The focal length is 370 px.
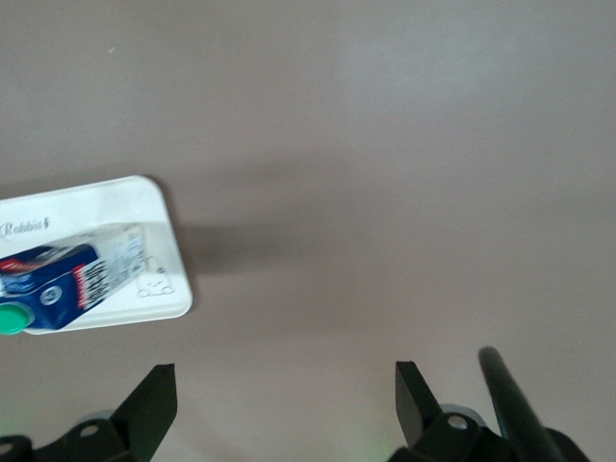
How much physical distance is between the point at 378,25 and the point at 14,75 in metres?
0.472

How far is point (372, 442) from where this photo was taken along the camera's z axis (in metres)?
0.626

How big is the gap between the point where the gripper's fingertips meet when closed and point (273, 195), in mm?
361

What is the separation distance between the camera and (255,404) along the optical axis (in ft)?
2.035

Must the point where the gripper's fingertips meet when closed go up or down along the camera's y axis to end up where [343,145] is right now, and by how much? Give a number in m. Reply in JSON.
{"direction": "up", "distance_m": 0.171}

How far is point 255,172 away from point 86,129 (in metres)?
0.237

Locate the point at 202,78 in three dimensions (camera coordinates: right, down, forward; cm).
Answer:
(-13.6, -19.4, 46.6)

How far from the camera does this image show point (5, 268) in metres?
0.368

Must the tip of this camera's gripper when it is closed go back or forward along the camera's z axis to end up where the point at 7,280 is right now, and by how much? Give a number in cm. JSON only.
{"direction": "forward", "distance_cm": 17.6}

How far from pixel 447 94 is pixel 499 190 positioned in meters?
0.140

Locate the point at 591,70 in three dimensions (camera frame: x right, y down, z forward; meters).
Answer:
(0.325, -0.187, 0.427)

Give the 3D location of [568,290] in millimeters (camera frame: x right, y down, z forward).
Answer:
(358, 80, 512)

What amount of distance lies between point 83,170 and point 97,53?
6.18 inches

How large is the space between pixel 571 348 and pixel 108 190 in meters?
0.704

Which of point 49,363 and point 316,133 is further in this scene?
point 49,363

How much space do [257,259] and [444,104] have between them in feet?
1.050

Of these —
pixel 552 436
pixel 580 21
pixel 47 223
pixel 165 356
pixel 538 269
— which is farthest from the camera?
pixel 165 356

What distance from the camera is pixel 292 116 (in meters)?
0.472

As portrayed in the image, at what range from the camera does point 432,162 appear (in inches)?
18.68

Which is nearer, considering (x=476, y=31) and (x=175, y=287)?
(x=476, y=31)

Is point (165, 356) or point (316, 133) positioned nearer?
point (316, 133)

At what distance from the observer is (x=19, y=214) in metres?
0.542

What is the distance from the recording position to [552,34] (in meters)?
0.419

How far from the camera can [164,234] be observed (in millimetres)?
531

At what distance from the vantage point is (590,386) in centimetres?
55.7

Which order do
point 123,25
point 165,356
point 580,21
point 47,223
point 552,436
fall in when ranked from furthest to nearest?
point 165,356
point 47,223
point 123,25
point 580,21
point 552,436

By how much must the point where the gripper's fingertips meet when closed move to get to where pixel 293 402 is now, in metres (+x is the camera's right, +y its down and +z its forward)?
(-0.018, 0.221, 0.448)
